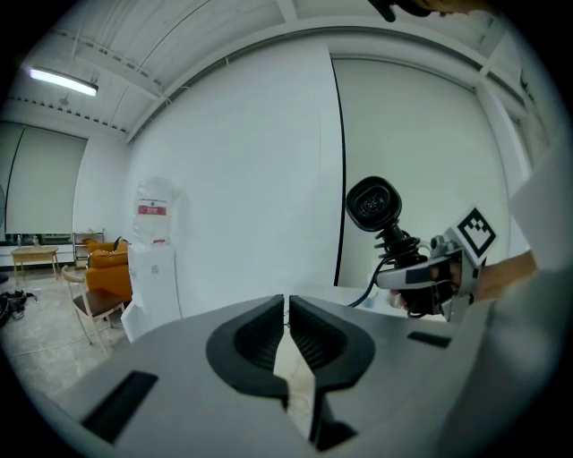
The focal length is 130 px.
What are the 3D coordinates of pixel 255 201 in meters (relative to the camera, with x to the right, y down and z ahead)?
(-0.148, -0.130, 0.632)

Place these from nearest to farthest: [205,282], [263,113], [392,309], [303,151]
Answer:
[392,309]
[303,151]
[263,113]
[205,282]

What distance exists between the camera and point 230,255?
0.671 metres

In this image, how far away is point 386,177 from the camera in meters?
0.605

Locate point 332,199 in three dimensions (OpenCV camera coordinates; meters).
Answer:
(0.185, -0.116, 0.523)

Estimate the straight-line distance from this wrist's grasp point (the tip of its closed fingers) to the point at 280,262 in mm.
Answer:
485

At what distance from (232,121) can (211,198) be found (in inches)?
20.84

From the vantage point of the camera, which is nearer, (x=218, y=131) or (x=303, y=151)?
(x=303, y=151)

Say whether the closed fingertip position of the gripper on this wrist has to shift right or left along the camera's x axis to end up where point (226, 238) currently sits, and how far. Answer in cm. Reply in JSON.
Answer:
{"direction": "left", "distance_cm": 32.3}

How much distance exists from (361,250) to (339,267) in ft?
0.454

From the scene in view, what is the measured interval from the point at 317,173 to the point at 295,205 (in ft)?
0.542

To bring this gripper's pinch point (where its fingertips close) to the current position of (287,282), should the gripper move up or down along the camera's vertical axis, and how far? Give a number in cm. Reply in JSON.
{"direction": "down", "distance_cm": 18.2}

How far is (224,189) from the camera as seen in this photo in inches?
27.44

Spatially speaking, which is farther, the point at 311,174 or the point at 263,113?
the point at 263,113

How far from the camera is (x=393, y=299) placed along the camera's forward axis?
41.1cm

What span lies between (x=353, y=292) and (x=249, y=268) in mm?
477

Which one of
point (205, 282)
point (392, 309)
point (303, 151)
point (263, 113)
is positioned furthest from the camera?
point (205, 282)

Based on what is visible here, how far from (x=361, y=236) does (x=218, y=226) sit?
0.765 meters

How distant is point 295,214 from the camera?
0.570 metres

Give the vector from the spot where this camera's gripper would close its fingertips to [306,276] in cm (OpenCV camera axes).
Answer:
(7.6, 15.0, 43.7)

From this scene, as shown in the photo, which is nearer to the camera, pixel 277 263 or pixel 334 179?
pixel 334 179

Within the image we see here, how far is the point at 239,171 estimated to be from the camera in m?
0.669

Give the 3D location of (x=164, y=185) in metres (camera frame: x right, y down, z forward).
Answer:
(-0.873, -0.309, 0.747)

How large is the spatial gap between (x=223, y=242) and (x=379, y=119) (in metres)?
1.190

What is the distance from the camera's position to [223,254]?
2.250 feet

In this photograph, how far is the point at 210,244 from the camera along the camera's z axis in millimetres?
717

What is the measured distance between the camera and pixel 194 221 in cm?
76.9
